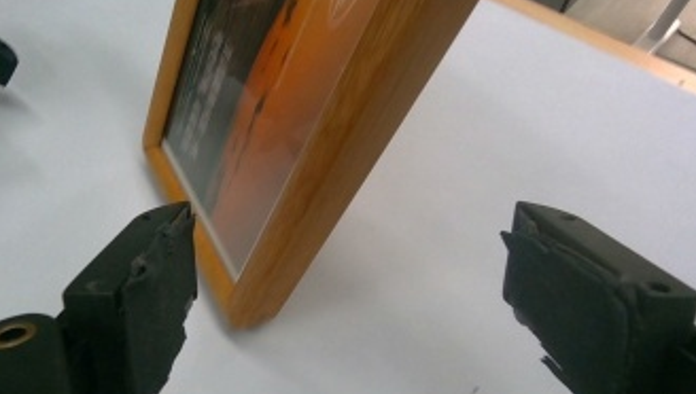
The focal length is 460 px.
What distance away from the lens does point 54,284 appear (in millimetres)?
201

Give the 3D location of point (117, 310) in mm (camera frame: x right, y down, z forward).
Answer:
(-33, 16, 64)

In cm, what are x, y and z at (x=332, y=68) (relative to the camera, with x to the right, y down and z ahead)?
(-0.5, -4.0, 14.4)

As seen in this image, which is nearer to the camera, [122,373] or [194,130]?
[122,373]

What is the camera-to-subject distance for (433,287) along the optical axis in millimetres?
217

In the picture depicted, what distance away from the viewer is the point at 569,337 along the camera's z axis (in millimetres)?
82

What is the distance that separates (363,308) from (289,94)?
10.1cm

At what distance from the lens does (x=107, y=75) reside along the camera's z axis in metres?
0.285

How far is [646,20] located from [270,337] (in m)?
1.813

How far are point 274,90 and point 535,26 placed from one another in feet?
0.885

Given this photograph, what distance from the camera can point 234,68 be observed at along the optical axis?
18.4 centimetres

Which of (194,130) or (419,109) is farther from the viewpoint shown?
(419,109)

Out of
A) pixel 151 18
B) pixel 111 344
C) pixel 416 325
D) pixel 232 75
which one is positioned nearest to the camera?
pixel 111 344

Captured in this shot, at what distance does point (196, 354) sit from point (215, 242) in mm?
48

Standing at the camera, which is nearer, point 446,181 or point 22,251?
point 22,251

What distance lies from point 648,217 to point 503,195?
77 mm

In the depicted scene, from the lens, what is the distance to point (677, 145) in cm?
29.3

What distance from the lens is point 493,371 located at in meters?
0.196

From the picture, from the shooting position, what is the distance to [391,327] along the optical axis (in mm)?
203

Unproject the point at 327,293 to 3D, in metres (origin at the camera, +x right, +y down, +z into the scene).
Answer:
(-0.010, 0.044, 0.209)

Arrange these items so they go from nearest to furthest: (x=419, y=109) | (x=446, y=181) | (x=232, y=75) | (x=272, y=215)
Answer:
(x=272, y=215), (x=232, y=75), (x=446, y=181), (x=419, y=109)

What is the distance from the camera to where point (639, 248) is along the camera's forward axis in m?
0.243

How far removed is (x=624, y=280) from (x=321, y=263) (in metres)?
0.157
